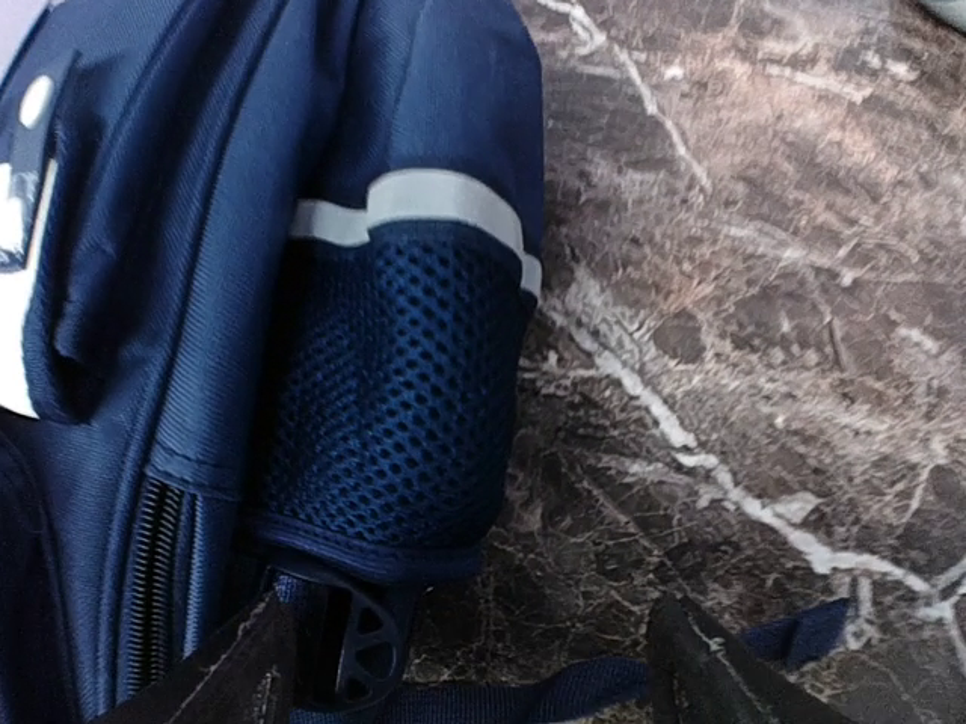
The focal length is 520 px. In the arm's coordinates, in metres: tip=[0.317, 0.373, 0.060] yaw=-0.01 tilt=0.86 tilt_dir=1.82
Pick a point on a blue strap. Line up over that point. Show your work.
Blue strap: pixel (544, 697)
Spot straight below the gripper: (517, 605)
Gap right in the image ≈ 0.009 m
Gap up in the image ≈ -0.025 m
Image right, in the arm's axes = (cos(yaw), sin(yaw)) = (cos(-0.01), sin(-0.01)) = (1.000, -0.010)
Image up, in the arm's axes = (-sin(yaw), cos(yaw)) = (0.010, 1.000)
Move = gap right × image right + gap up × image up = 0.009 × (1.000, -0.010) + (-0.025) × (0.010, 1.000) = (0.009, -0.025) m
Target = tip + move = (0.317, 0.373) + (0.009, -0.025) = (0.326, 0.348) m
Distance to move = √(0.009² + (-0.025)²) = 0.027 m
Lined up to begin with (within 0.02 m)? 0.027 ≥ 0.02, so no
